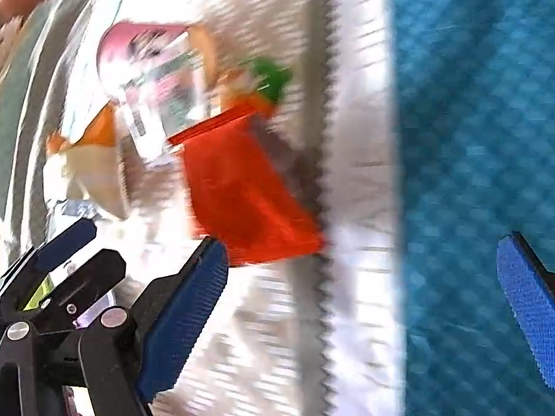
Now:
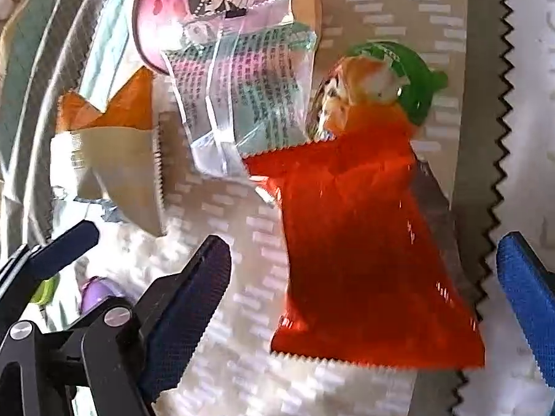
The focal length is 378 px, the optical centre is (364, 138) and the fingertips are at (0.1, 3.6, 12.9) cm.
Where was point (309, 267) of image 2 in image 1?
[205, 205]
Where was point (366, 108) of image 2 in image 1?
[235, 97]
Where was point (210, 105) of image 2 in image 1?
[145, 112]
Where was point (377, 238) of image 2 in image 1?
[245, 179]
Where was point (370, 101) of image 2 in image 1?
[238, 93]
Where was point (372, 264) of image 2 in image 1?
[243, 197]
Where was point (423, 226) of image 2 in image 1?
[274, 166]
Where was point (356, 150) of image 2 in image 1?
[221, 118]
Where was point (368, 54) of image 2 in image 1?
[238, 66]
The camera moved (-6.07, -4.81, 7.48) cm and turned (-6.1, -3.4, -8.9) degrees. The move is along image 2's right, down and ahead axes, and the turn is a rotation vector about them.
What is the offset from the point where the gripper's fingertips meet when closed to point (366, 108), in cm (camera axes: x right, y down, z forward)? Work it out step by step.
Same point in image 1: (235, 97)
Lens distortion: too large to triangulate
Estimated depth ≈ 15.2 cm
Right of the camera = (x - centre x) × depth / focal length = (366 - 364) × 15.2 / 378 = 0.1 cm
Down from the camera = (y - centre y) × depth / focal length = (108 - 138) × 15.2 / 378 = -1.2 cm
Offset = (right, down, depth) - fingertips = (0.1, -1.2, 15.2) - (0.1, 3.6, 12.9) = (0.0, -4.8, 2.3) cm
Between the fingers? no
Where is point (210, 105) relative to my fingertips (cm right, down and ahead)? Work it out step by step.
Same point in image 1: (145, 112)
Lens distortion: too large to triangulate
Estimated depth ≈ 14.5 cm
Right of the camera ≈ -6.3 cm
Down from the camera ≈ -1.4 cm
Offset = (right, down, depth) - fingertips = (-6.3, -1.4, 14.5) - (0.1, 3.6, 12.9) = (-6.4, -5.0, 1.6) cm
Between the fingers? no
